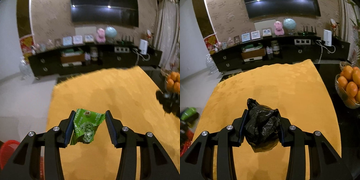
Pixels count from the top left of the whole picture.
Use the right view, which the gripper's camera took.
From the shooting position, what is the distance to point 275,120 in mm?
93

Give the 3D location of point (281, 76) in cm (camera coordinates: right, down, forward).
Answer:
(5.6, -6.1, 39.8)

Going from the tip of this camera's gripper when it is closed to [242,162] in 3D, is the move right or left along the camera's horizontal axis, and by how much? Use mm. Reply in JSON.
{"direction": "left", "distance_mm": 58}

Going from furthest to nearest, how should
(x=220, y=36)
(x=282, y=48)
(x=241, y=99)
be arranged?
1. (x=220, y=36)
2. (x=282, y=48)
3. (x=241, y=99)

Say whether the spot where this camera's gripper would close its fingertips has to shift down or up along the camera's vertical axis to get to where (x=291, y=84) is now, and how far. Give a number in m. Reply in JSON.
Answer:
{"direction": "up", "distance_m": 0.059}

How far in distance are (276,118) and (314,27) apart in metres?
1.751

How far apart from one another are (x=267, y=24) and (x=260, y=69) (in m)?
1.190

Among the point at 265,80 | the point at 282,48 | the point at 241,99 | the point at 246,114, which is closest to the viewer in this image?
the point at 246,114

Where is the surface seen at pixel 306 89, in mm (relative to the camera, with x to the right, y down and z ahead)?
(145, -3, 319)

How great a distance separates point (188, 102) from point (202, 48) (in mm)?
1236

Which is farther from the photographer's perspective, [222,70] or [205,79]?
[205,79]

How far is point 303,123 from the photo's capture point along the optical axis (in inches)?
8.90

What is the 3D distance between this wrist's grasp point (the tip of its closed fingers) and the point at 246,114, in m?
0.033

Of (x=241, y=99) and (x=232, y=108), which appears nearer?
(x=232, y=108)

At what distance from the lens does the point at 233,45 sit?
3.385 feet

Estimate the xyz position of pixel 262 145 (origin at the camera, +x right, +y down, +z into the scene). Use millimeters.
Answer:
(-7, 64, 82)

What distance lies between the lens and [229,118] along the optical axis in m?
0.271

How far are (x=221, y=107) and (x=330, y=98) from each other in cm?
43.9

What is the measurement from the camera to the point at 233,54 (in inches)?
43.60

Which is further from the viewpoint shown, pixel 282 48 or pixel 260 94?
pixel 282 48

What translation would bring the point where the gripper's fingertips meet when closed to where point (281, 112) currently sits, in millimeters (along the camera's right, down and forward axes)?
(51, 34, 139)

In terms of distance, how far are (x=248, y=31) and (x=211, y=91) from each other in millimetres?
1192

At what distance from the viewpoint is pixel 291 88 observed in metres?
0.334

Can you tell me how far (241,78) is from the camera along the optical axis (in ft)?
1.427

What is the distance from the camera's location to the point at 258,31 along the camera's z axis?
966mm

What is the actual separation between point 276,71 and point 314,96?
0.789ft

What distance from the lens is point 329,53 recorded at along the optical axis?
0.966 meters
